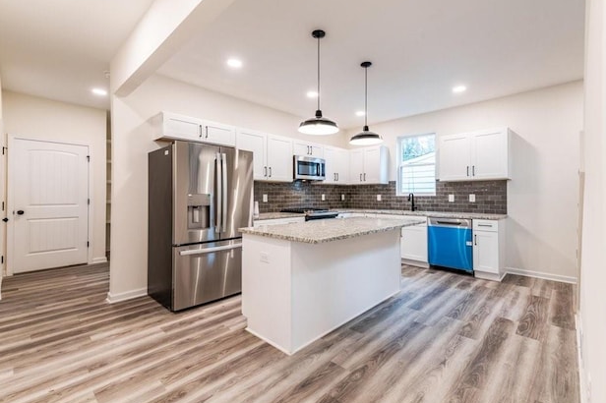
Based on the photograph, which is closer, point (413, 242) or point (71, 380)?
point (71, 380)

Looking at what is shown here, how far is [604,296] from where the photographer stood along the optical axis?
866 millimetres

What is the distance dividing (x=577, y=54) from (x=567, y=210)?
6.61ft

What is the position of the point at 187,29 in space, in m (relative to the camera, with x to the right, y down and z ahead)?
(-0.83, -1.23, 2.03)

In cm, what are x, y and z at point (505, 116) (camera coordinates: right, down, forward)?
(315, -133, 449)

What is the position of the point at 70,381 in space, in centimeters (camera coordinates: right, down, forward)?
(-152, 118, 185)

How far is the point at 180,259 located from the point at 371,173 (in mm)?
4030

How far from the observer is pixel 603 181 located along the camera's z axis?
890mm

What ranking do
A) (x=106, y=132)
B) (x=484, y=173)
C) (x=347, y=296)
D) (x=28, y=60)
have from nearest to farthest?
(x=347, y=296) → (x=28, y=60) → (x=484, y=173) → (x=106, y=132)

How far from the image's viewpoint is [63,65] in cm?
339

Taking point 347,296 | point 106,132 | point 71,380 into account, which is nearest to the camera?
point 71,380

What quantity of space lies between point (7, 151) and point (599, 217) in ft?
20.8

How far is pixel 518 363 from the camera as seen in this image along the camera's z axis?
6.83ft

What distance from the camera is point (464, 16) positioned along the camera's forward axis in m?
2.49

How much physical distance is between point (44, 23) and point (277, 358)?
358 centimetres

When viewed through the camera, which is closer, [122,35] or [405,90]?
[122,35]

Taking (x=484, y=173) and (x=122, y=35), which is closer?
(x=122, y=35)

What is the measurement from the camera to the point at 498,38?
2841 millimetres

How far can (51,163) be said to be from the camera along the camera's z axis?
181 inches

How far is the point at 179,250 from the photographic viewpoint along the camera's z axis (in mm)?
2988

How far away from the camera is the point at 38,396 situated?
171cm

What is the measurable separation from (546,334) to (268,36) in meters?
3.68

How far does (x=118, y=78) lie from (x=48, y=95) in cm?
240
